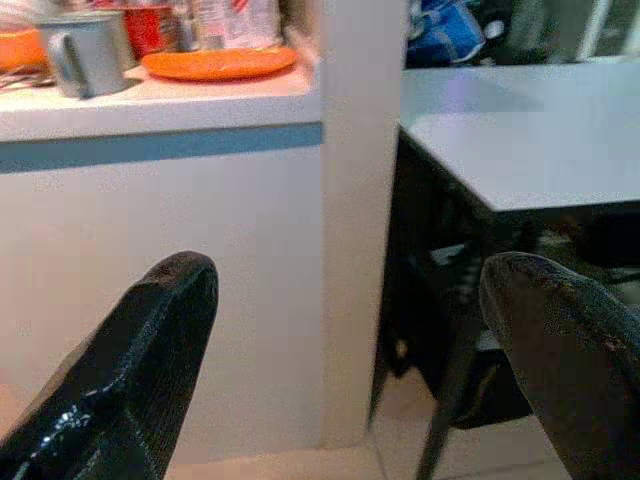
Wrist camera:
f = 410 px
Input: Estimate depth: the surface at (598, 79).
Options: 1.791 m | 3.714 m | 0.863 m
Output: 0.863 m
Input: With the surface at (164, 346) as zero, what's the depth of the surface at (244, 84)?
Options: 0.260 m | 0.773 m | 0.448 m
Output: 0.448 m
Input: Let me know the depth of the surface at (533, 321).
Options: 0.082 m | 0.117 m
Output: 0.082 m
Input: Compare the surface at (374, 55) with the surface at (575, 442): which one is closer to the camera?
Options: the surface at (374, 55) | the surface at (575, 442)
Output: the surface at (575, 442)
Input: Depth estimate for the surface at (586, 433), please.
Options: 0.032 m | 0.326 m | 0.069 m | 0.150 m
Output: 0.069 m
Input: The surface at (598, 79) is how far from the surface at (374, 55)?
Options: 0.969 m | 0.676 m
Output: 0.676 m
